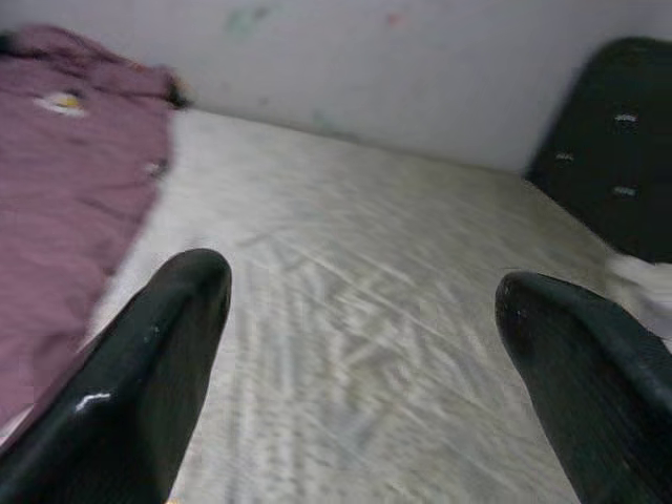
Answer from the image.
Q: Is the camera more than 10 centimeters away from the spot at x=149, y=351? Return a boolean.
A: False
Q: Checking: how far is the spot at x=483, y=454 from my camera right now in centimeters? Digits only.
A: 52.3
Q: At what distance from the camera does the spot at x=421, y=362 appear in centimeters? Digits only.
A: 62.8
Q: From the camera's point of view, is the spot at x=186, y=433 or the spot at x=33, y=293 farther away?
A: spot at x=33, y=293
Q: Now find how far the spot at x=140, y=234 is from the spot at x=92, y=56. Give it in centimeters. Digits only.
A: 67.1
